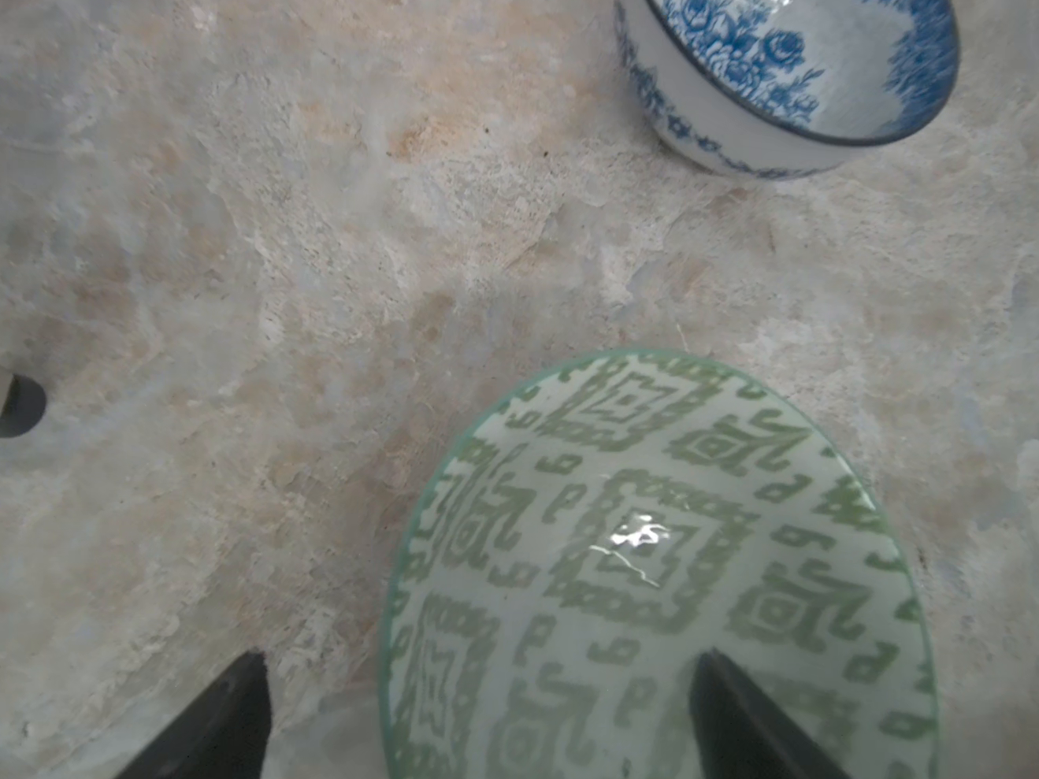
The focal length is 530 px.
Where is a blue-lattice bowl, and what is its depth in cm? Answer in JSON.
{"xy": [787, 31], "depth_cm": 21.3}
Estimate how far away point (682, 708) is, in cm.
14.7
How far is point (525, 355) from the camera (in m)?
0.18
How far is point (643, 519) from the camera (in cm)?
15.6
